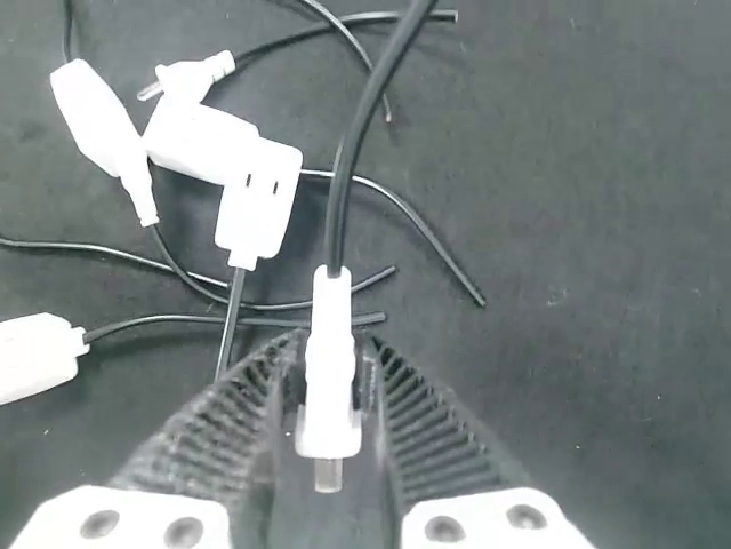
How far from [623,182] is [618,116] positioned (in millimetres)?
37

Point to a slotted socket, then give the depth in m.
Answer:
[257,206], 0.221 m

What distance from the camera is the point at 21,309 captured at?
237 millimetres

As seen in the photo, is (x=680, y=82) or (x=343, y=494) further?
(x=680, y=82)

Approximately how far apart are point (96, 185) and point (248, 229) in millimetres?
91

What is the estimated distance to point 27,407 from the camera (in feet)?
0.74

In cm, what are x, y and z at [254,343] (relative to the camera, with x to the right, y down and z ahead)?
(-4.7, 3.5, 23.2)

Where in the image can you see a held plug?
[326, 332]

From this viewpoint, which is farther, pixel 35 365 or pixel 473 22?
pixel 473 22

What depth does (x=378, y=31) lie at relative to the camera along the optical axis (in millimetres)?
279

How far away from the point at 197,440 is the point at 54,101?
0.25 m

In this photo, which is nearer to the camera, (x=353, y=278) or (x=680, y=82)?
(x=353, y=278)

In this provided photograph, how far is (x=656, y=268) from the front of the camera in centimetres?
24.3

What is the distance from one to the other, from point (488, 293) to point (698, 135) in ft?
0.45

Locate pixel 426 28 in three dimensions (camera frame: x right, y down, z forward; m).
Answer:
(0.036, -0.128, 0.279)

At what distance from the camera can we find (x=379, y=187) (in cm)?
25.1

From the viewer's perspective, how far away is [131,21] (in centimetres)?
27.9

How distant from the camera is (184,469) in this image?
8.4 centimetres

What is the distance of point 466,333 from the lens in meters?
0.23
